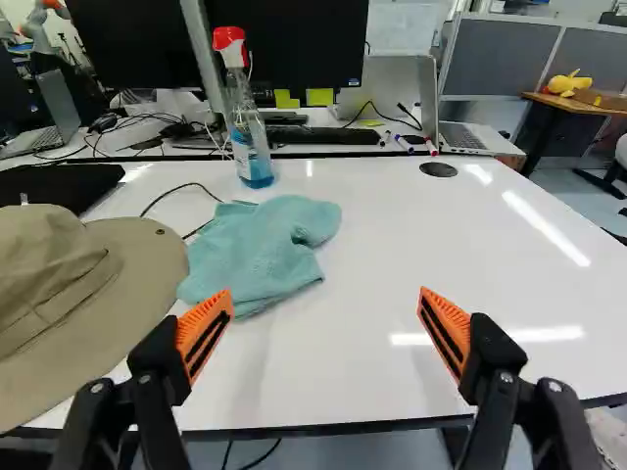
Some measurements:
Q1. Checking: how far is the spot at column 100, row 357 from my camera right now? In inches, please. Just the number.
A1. 8.3

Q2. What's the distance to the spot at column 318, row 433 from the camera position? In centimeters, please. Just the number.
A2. 17.9

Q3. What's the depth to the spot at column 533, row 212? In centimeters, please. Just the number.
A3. 43.6

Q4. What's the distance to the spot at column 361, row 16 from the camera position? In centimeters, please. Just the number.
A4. 53.5

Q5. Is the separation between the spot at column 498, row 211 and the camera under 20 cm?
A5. No.

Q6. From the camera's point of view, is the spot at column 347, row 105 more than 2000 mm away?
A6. No.

